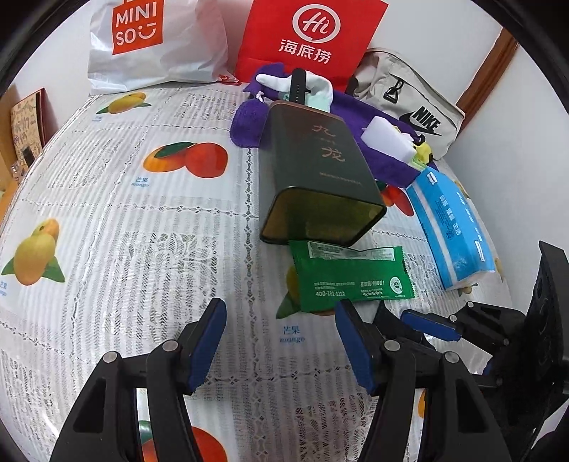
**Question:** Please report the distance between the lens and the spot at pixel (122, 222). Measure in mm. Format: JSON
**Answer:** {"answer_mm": 134}

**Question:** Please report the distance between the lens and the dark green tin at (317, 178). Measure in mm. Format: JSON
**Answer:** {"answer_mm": 123}

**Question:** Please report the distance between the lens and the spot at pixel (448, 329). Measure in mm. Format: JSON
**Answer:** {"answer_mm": 130}

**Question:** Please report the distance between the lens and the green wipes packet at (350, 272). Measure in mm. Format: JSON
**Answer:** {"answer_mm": 169}

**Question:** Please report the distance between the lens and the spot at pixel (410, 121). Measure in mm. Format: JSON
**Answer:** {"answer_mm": 362}

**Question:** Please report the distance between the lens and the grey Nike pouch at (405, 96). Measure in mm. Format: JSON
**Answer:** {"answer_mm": 326}

